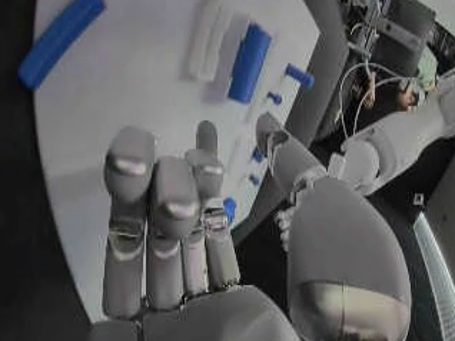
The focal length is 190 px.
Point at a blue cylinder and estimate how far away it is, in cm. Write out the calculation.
Pixel: (246, 62)
Edges: (234, 59), (262, 68)
Size in the image = √((262 − 234)² + (68 − 59)²) = 29 px
Physical size ≈ 2.8 cm
Distance = focal length × physical size ÷ size in the image = 190 × 2.8 ÷ 29 = 18.3 cm
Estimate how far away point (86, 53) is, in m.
0.082
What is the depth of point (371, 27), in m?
0.904
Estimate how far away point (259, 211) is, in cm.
59.5
